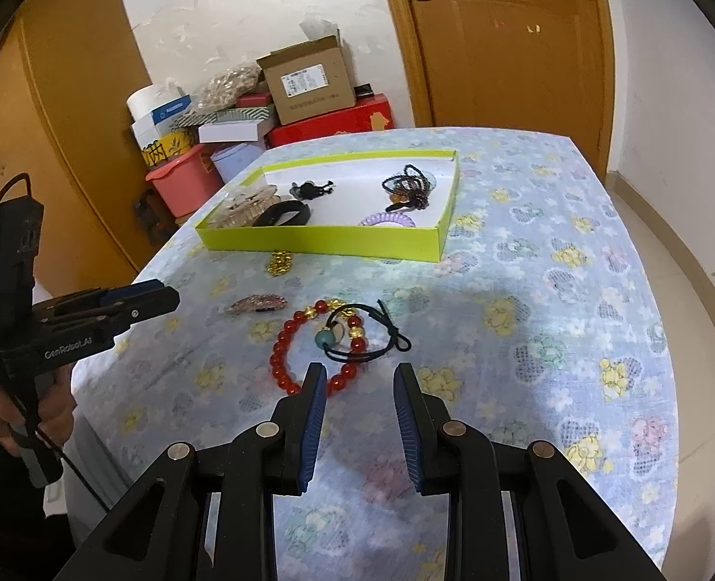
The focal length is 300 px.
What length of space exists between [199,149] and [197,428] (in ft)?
3.070

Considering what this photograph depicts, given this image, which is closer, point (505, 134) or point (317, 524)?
point (317, 524)

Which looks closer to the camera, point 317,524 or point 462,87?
point 317,524

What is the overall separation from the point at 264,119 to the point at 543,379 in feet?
3.027

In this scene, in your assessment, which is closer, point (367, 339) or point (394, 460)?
point (394, 460)

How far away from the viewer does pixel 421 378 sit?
6.50 inches

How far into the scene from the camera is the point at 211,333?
0.232 m

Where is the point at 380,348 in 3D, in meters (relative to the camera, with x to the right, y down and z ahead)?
(0.015, 0.036, 0.186)

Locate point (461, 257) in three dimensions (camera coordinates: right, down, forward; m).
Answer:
(0.081, -0.026, 0.222)

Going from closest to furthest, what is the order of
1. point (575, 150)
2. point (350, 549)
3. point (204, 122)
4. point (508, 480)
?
1. point (508, 480)
2. point (350, 549)
3. point (575, 150)
4. point (204, 122)

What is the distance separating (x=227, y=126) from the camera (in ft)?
2.409

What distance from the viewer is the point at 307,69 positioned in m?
0.699

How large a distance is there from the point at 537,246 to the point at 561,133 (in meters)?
1.133

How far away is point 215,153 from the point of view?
826 mm

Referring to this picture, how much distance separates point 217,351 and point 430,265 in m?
0.181

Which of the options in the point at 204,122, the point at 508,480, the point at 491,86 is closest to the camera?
the point at 508,480

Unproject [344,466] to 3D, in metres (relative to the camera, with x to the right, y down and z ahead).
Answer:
(-0.007, 0.093, 0.139)

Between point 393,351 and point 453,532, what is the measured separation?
13.9 cm

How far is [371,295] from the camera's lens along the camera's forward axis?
8.57 inches

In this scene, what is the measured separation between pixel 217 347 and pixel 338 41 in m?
0.867

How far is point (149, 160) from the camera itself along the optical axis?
0.765m

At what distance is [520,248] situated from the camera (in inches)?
8.44

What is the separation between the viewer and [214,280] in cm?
28.3
